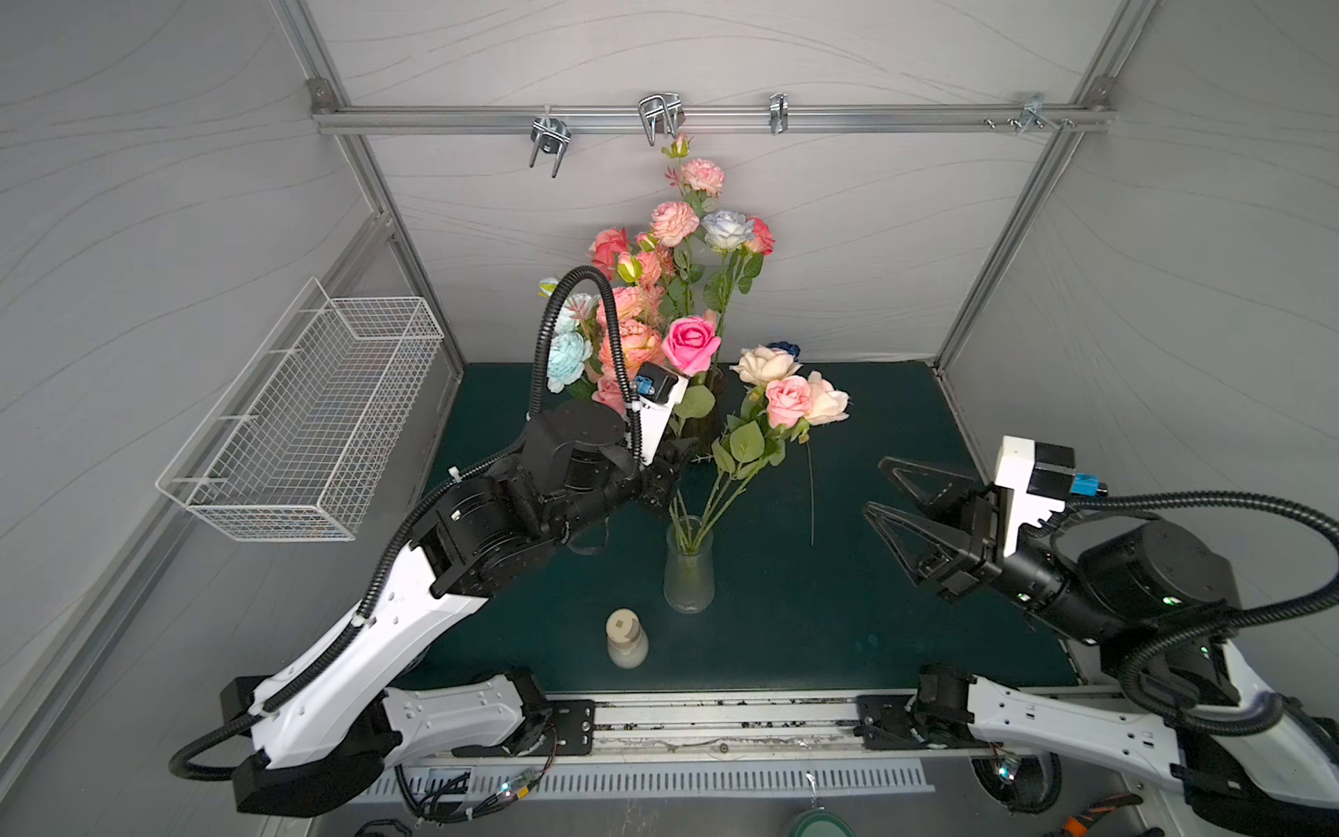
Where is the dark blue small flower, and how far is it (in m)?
(782, 344), 1.229 m
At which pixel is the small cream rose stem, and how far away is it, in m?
(757, 366), 0.652 m
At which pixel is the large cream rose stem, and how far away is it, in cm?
(828, 405), 61.6 cm
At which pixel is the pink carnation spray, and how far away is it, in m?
(655, 261), 0.802 m
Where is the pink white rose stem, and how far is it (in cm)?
(788, 397), 59.1 cm
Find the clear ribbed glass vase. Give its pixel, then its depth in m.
(688, 586), 0.880 m
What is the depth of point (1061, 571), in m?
0.416
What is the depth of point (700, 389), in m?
0.503
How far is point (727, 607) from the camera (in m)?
0.876
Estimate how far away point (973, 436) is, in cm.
118.1
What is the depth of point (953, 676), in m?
0.669
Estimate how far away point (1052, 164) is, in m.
0.892
